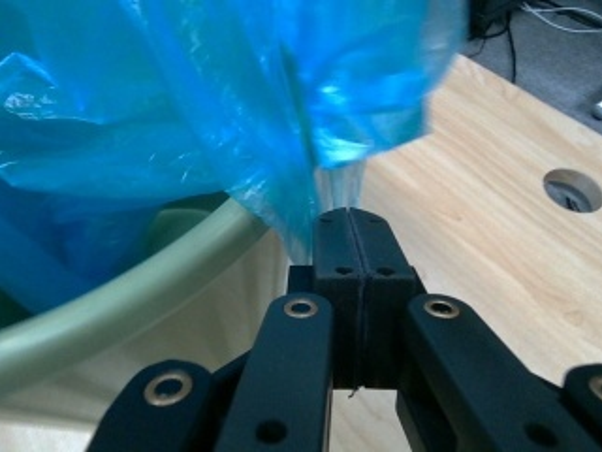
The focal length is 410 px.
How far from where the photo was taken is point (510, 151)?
0.376m

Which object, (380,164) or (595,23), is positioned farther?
(595,23)

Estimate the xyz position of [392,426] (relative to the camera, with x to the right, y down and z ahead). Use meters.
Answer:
(0.055, 0.120, 0.244)

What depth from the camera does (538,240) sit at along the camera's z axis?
12.61 inches

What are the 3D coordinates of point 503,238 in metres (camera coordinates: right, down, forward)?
(0.161, 0.010, 0.322)

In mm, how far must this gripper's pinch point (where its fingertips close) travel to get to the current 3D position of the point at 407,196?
248

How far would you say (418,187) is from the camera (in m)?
0.351

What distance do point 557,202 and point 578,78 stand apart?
141.9cm

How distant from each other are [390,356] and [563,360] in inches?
9.91

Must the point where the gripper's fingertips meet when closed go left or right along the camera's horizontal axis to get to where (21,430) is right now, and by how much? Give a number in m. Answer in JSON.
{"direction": "left", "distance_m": 0.176}

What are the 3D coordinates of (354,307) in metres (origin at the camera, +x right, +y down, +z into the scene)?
(0.010, 0.016, 0.078)

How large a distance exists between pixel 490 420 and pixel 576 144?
0.425 meters

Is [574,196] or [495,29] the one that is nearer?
[574,196]

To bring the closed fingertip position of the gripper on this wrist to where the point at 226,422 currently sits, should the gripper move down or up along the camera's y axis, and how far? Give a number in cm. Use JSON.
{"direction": "down", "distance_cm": 1.7}

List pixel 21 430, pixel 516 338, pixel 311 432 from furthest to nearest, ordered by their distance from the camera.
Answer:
1. pixel 516 338
2. pixel 21 430
3. pixel 311 432

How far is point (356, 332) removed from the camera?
79 millimetres

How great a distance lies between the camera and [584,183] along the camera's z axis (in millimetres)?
355

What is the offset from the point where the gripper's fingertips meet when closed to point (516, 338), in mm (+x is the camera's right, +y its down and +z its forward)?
(136, 70, 162)

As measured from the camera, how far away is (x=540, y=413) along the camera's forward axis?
0.158 ft

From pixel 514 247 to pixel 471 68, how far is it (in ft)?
0.767

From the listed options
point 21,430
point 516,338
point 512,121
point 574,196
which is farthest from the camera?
point 512,121

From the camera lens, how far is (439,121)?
1.310 ft

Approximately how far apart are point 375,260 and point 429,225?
26.2 centimetres

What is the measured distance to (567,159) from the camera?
0.371 meters

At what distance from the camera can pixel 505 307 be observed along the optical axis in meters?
0.288

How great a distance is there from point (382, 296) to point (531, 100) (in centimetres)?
43.3

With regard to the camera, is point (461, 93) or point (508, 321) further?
point (461, 93)
